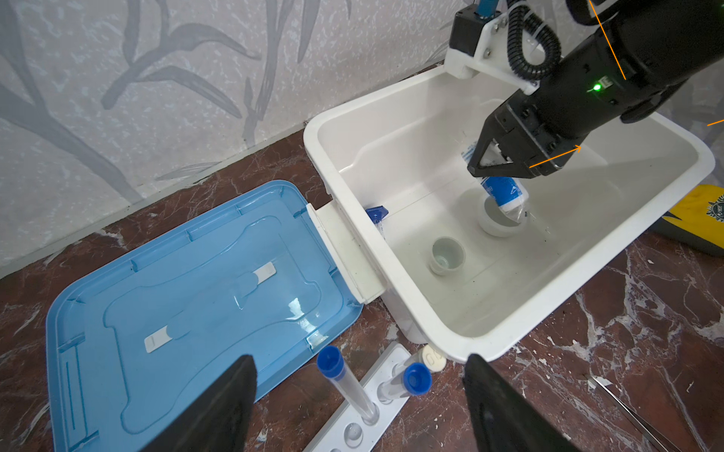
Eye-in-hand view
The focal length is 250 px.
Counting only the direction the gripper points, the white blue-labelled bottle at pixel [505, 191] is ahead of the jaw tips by 20.1 cm.
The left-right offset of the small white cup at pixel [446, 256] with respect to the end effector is 11.6 cm right.
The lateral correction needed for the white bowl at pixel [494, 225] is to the right.
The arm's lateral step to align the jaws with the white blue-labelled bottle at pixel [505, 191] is 16.3 cm right.
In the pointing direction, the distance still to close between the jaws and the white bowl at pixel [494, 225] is 24.9 cm.
